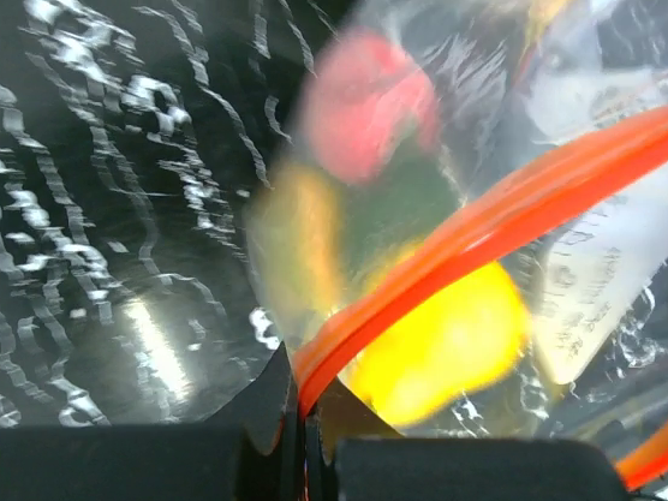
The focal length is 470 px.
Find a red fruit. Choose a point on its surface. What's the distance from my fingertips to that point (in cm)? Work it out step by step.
Where the fingertips would meet: pixel (304, 350), depth ≈ 14.9 cm
Red fruit: pixel (369, 91), depth ≈ 36.1 cm
Ahead = object depth − fingertip depth = 36.1 − 14.9 = 21.2 cm
Right of the fingertips ≈ 4.7 cm
Down from the fingertips ≈ -17.2 cm
Total distance = √(ahead² + right² + down²) = √(21.2² + 4.7² + (-17.2)²) = 27.7 cm
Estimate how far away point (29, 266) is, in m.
0.346
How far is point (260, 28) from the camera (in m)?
0.344
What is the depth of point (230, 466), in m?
0.038
